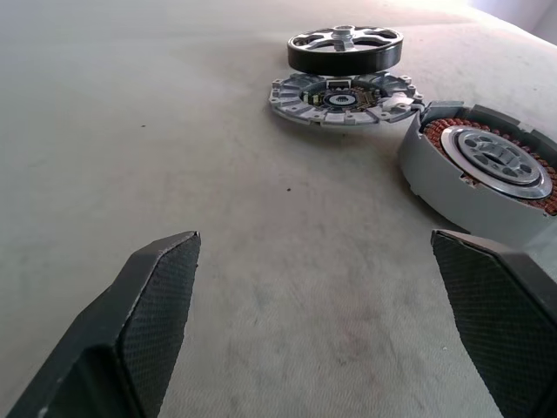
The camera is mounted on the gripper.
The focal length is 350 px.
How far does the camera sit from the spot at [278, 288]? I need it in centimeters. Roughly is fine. About 10 cm.
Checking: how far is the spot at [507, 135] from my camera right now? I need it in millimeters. About 152 mm.
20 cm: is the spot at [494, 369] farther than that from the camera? No.
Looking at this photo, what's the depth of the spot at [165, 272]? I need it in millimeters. About 77 mm.
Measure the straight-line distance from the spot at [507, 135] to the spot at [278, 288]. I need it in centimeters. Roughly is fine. About 13 cm.
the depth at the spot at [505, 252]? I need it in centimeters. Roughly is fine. About 7 cm.
